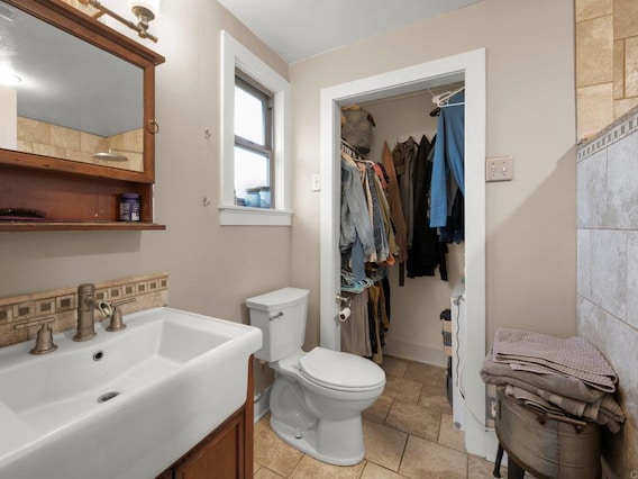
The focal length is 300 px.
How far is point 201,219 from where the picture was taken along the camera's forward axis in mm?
1377

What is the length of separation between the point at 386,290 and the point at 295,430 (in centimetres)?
142

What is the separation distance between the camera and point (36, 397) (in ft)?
2.37

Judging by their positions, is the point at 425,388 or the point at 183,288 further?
the point at 425,388

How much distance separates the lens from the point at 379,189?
2274 millimetres

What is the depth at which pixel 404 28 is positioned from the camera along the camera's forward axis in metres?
1.67

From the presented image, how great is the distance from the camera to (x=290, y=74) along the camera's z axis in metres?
2.02

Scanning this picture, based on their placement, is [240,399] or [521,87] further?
[521,87]

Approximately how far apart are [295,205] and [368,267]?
80 centimetres

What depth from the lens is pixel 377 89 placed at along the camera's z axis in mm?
1739

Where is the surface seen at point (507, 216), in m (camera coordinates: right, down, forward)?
(0.89, -0.11, 1.45)

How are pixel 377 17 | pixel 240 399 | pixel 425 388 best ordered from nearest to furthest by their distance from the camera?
pixel 240 399
pixel 377 17
pixel 425 388

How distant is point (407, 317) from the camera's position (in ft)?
8.75

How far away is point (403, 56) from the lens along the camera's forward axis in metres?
1.69

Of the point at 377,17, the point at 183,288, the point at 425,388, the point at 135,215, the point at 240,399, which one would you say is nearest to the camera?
the point at 240,399

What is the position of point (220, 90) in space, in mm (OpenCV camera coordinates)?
(-498, -750, 1465)

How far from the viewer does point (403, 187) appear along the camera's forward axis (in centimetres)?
252

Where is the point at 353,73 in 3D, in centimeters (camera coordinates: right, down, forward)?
(21, -102, 182)

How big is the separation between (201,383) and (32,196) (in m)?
0.74

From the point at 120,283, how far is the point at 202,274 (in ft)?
1.26

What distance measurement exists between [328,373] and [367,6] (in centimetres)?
186

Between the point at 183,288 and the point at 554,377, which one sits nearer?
the point at 554,377

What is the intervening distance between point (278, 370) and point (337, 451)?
47 centimetres
